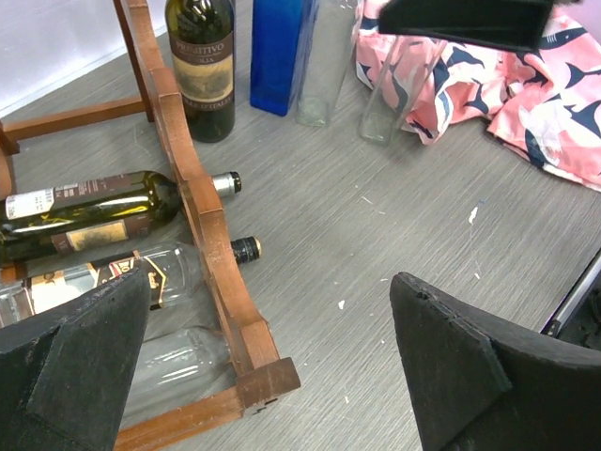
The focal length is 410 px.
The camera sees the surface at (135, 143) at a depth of 55 cm.
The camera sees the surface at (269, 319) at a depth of 47 cm.
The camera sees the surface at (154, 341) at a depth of 38 cm.
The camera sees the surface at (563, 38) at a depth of 62 cm.
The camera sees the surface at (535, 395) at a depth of 7 cm.
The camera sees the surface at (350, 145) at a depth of 60 cm.
